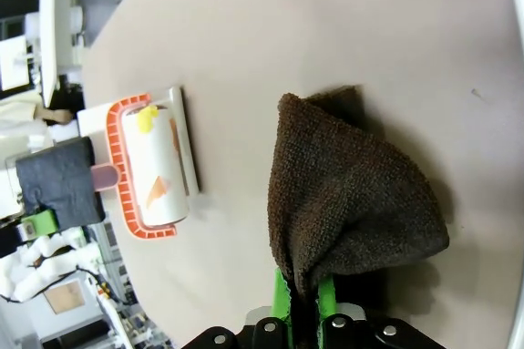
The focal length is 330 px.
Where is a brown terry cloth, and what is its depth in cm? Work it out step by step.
Pixel: (353, 210)
Edges: (270, 244), (437, 204)
Size in the image = √((437 - 270)² + (244 - 204)²) = 172 px
Physical size ≈ 7.1 cm
Depth = focal length × physical size / size in the image = 330 × 7.1 / 172 = 13.6 cm
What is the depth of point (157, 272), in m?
0.515
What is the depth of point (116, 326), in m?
1.995
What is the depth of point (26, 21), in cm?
292.9
